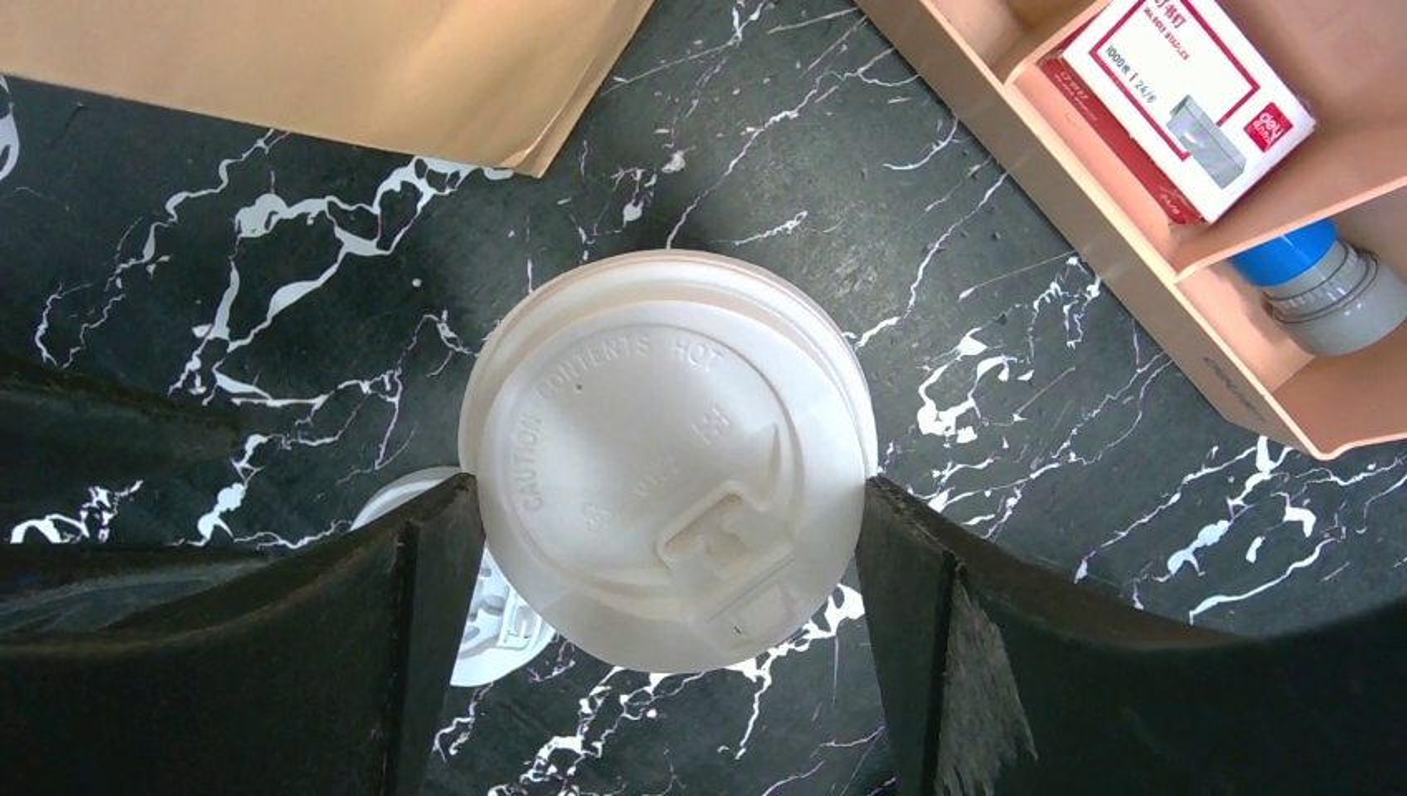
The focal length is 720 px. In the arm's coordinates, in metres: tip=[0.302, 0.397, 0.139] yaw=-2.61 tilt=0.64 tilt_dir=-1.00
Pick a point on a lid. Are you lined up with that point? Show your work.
Lid: pixel (671, 451)
Going straight down, the gripper lands at: (666, 490)
Gap right in the picture ≈ 0.002 m
Gap up in the picture ≈ 0.009 m
Picture right, in the arm's axes = (cos(yaw), sin(yaw)) = (cos(-2.61), sin(-2.61)) = (-0.862, -0.507)
Picture up, in the arm's axes = (-sin(yaw), cos(yaw)) = (0.507, -0.862)
Move = gap right × picture right + gap up × picture up = 0.002 × (-0.862, -0.507) + 0.009 × (0.507, -0.862) = (0.003, -0.009) m
Target = tip + move = (0.302, 0.397) + (0.003, -0.009) = (0.305, 0.388) m
Length of the move = √(0.003² + (-0.009)²) = 0.009 m
Lined up (within 0.02 m)? 0.009 < 0.02, so yes
